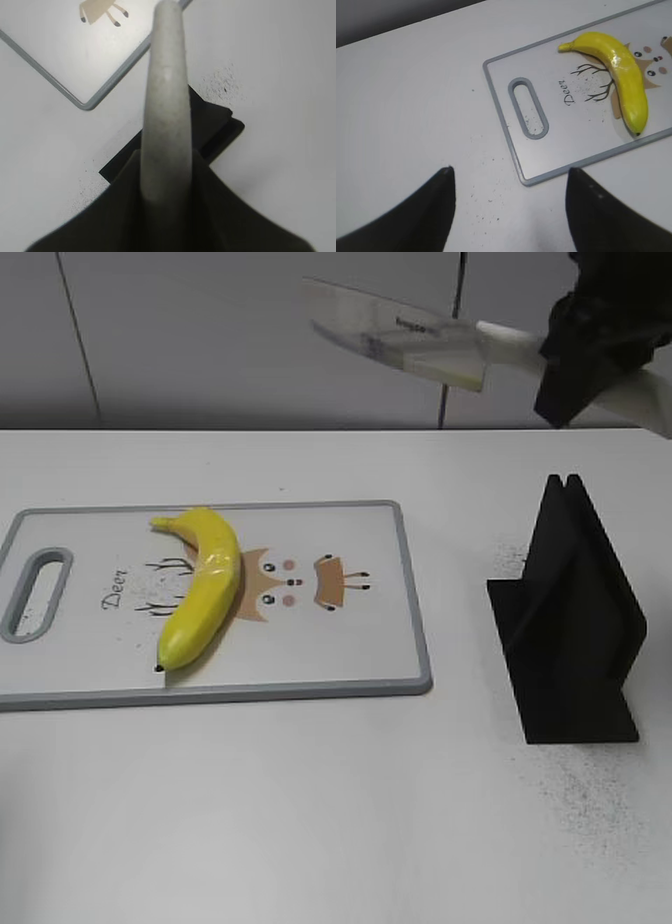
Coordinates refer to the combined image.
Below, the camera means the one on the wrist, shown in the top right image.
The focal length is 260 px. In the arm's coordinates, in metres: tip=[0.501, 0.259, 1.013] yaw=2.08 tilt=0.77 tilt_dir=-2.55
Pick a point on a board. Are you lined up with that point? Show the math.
Board: at (556, 131)
Spot straight below the gripper: (523, 216)
Error right in the image ≈ 0.051 m
Error up in the image ≈ 0.117 m
Image right, in the arm's axes = (cos(yaw), sin(yaw)) = (cos(2.08), sin(2.08)) = (-0.487, 0.873)
Image up, in the arm's axes = (-sin(yaw), cos(yaw)) = (-0.873, -0.487)
Move = error right × image right + error up × image up = 0.051 × (-0.487, 0.873) + 0.117 × (-0.873, -0.487) = (-0.127, -0.012) m
Goal = tip + move = (0.501, 0.259) + (-0.127, -0.012) = (0.374, 0.247) m
Distance to move = √((-0.127)² + (-0.012)²) = 0.128 m
Lined up (within 0.02 m)? 0.128 ≥ 0.02, so no
